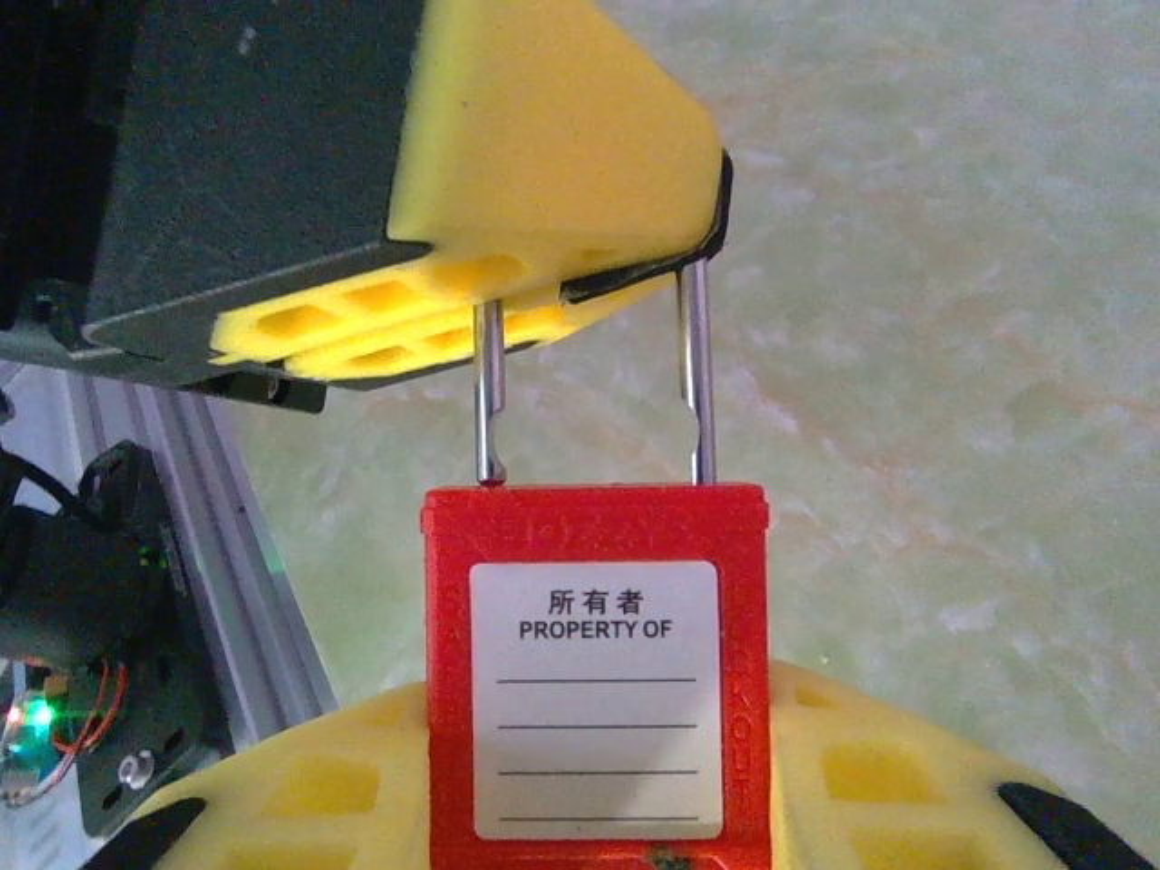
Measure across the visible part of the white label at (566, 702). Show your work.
Actual span ≈ 2.7 cm
Endpoints: (474, 704), (720, 699)
Span in the image = √((720 - 474)² + (704 - 699)²) = 246 px
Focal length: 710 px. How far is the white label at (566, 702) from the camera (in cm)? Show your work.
Distance = focal length × actual span / span in the image = 710 × 2.7 / 246 = 7.8 cm
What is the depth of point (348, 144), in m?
0.067
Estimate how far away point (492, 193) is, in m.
0.068
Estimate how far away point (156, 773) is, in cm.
28.2
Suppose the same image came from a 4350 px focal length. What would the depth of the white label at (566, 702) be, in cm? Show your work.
Distance = focal length × actual span / span in the image = 4350 × 2.7 / 246 = 47.7 cm
